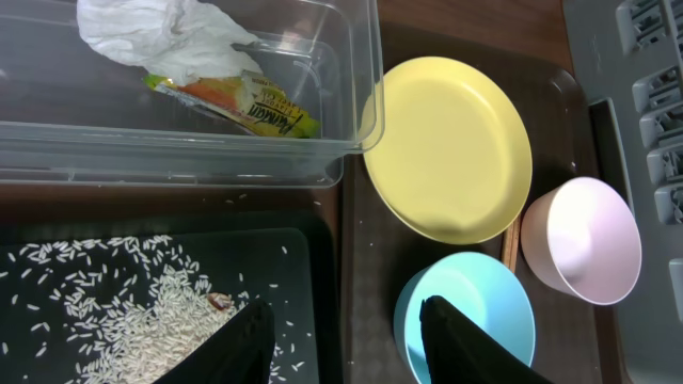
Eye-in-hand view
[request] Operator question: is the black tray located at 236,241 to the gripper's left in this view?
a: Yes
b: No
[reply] a
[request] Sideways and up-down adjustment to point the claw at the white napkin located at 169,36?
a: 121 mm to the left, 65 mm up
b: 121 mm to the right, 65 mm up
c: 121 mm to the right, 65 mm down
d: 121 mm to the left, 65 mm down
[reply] a
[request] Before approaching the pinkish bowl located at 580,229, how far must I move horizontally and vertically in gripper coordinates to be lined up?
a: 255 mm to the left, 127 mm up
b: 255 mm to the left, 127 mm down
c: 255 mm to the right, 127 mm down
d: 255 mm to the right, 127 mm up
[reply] c
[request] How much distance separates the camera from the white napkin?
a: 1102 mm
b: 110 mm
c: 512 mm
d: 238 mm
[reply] d
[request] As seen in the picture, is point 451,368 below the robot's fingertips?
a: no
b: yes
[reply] b
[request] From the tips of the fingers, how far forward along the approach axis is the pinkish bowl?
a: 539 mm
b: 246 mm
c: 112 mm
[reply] b
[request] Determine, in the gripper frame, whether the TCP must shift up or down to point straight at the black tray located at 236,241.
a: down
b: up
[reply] a
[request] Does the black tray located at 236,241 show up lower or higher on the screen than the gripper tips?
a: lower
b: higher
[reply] b
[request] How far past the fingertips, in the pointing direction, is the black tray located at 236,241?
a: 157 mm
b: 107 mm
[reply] a
